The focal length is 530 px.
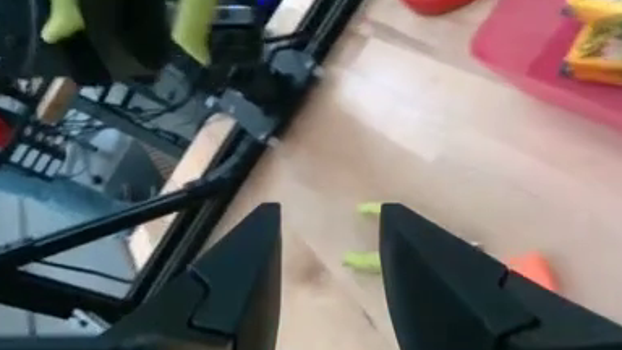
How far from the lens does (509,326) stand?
6.3 centimetres

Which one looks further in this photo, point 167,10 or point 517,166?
point 517,166

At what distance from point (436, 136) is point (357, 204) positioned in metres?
0.10

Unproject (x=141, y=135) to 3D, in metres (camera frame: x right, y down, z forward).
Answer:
(-0.648, -0.153, 1.977)

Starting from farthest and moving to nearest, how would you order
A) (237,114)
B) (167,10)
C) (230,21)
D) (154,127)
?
(154,127) → (237,114) → (230,21) → (167,10)

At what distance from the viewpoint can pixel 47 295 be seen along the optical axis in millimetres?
640

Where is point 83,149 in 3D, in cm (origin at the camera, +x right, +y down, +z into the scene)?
(-152.4, -16.9, 344.5)

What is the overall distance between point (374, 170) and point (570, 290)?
0.728 feet

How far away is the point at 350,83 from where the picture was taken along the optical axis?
0.63 meters

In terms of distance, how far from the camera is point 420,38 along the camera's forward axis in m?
0.57

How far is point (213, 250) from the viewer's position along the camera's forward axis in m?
0.08

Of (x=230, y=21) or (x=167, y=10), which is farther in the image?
(x=230, y=21)

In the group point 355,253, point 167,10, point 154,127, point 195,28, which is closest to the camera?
point 195,28

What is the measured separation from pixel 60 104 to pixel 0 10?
169.1cm

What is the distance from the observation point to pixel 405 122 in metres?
0.54

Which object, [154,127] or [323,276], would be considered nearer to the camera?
[323,276]

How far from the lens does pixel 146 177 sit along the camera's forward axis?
2925 millimetres

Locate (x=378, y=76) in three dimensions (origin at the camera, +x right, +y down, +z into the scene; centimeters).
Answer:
(7.5, -11.2, 59.5)

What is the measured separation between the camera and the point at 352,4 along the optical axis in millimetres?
676

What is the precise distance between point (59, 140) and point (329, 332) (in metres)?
1.72

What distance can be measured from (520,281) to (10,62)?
247 mm

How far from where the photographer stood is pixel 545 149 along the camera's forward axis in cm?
42.1

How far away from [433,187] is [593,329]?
16.88 inches
